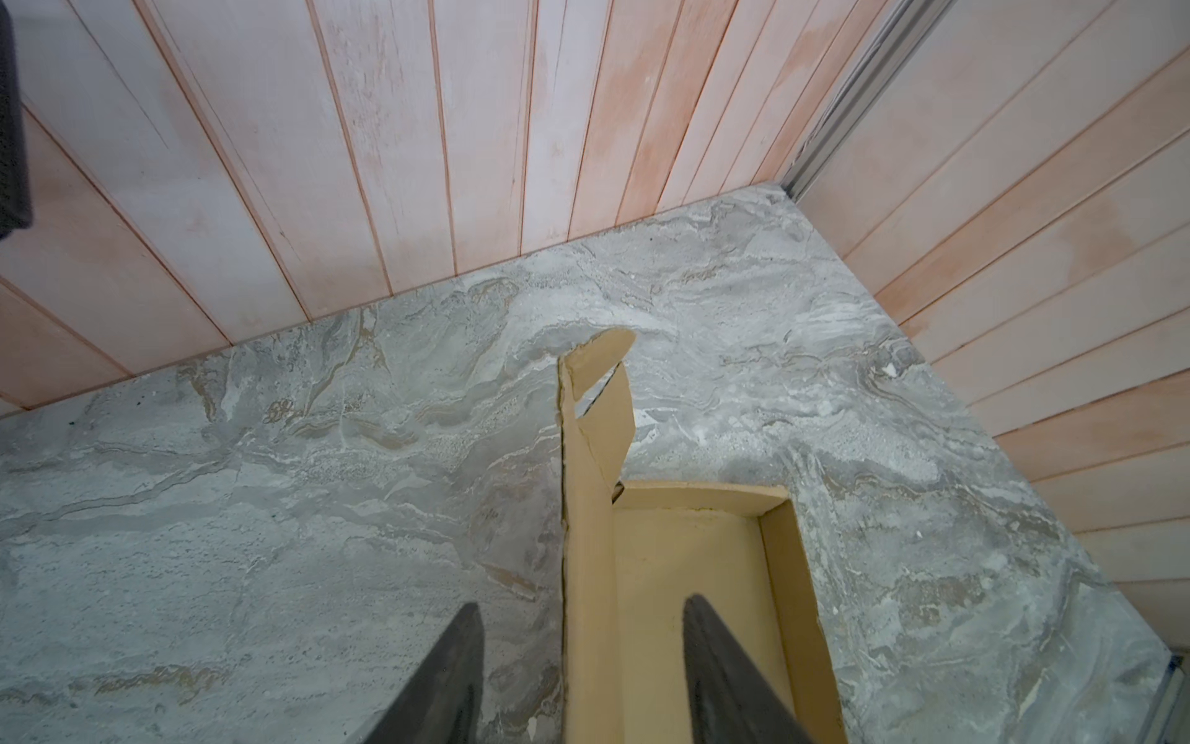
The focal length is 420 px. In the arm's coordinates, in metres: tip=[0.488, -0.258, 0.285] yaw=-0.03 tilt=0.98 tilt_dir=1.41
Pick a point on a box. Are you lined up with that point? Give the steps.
Box: at (663, 540)
Spot straight below the gripper: (510, 628)
Offset right in the picture: about 0.132 m
Offset up in the picture: about 0.064 m
Picture right, in the arm's axes = (cos(yaw), sin(yaw)) = (cos(-0.03), sin(-0.03)) = (1.000, -0.030)
Picture up, in the arm's axes = (-sin(yaw), cos(yaw)) = (0.030, 1.000)
Move = offset right * picture right + offset up * picture up = 0.132 * (1.000, -0.030) + 0.064 * (0.030, 1.000) = (0.134, 0.060) m
New position = tip + move = (0.488, -0.258) + (0.134, 0.060) = (0.622, -0.198) m
Distance to move = sqrt(0.134^2 + 0.060^2) = 0.147 m
Lined up (within 0.02 m)? 0.147 >= 0.02, so no
